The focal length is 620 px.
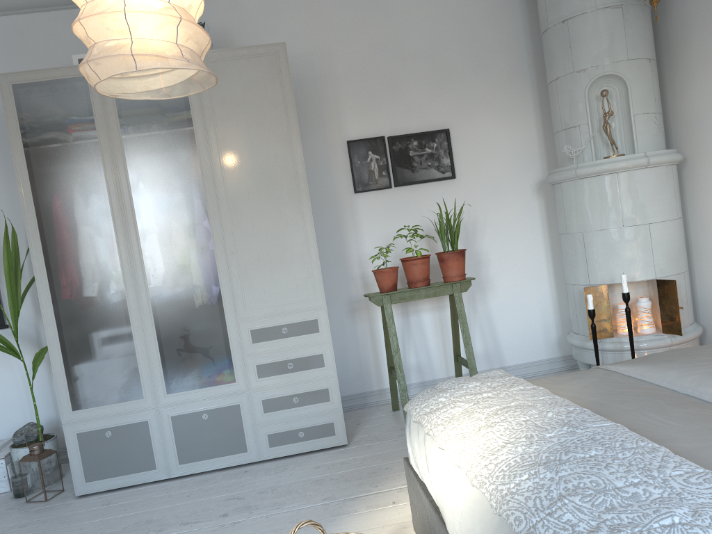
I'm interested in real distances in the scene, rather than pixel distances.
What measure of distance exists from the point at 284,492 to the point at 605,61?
2889mm

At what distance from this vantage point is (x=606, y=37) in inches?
137

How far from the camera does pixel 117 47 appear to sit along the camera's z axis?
1.46 metres

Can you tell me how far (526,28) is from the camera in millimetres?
4134

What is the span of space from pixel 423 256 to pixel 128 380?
10.7ft

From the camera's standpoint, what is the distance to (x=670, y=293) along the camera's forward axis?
11.2ft

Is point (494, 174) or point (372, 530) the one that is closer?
point (372, 530)

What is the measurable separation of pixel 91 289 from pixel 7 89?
2849mm

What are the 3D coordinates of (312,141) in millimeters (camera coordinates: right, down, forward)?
(-281, -885, 3987)

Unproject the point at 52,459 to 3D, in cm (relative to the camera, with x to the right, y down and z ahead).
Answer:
(-162, 97, 328)

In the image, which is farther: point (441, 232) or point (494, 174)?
point (494, 174)

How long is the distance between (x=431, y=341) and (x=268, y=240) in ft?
4.82

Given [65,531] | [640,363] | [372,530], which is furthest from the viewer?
[65,531]

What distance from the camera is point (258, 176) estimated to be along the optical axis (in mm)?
3228

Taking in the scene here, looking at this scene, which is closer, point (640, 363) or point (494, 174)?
point (640, 363)

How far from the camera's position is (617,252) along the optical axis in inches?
139

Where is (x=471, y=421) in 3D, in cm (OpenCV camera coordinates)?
(31, 38, 164)

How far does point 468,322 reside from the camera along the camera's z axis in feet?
13.7

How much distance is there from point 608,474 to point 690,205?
3.14 metres

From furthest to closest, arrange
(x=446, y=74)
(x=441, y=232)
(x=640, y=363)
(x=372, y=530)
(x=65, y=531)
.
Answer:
(x=446, y=74)
(x=441, y=232)
(x=65, y=531)
(x=372, y=530)
(x=640, y=363)

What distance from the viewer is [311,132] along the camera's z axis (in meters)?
3.99

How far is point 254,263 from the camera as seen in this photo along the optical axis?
10.7 ft

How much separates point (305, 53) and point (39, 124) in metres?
3.38
